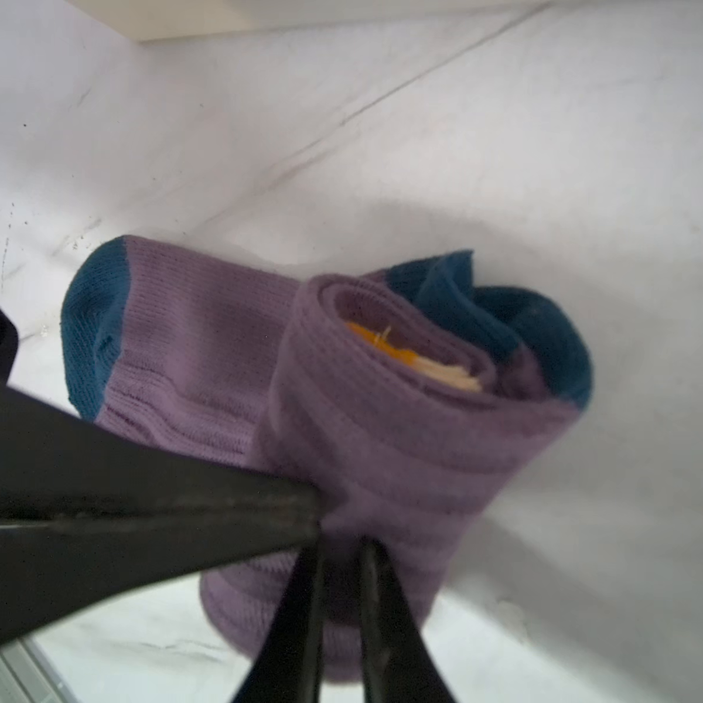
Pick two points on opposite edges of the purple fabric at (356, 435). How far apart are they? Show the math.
True size: about 11.8 cm
Edges: (191, 252), (456, 545)
Apparent size = sqrt((456 - 191)^2 + (545 - 252)^2) = 395 px
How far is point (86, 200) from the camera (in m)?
0.176
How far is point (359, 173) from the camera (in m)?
0.110
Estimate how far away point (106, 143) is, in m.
0.166
